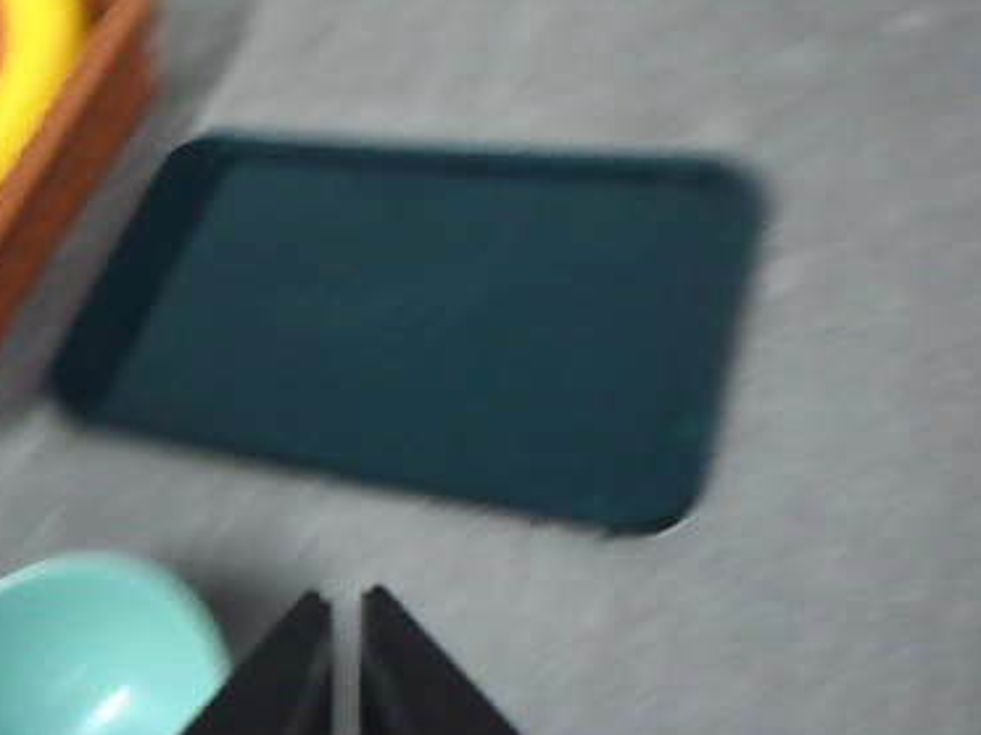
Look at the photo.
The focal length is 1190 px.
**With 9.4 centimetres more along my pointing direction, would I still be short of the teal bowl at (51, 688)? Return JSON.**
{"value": true}

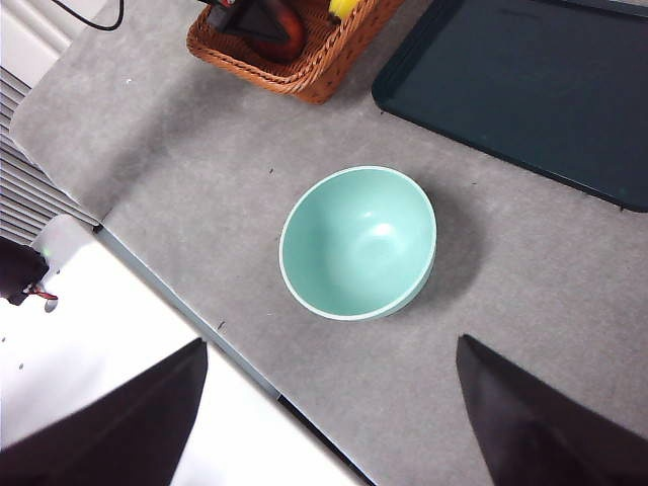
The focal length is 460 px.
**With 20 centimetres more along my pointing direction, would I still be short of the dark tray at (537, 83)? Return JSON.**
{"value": true}

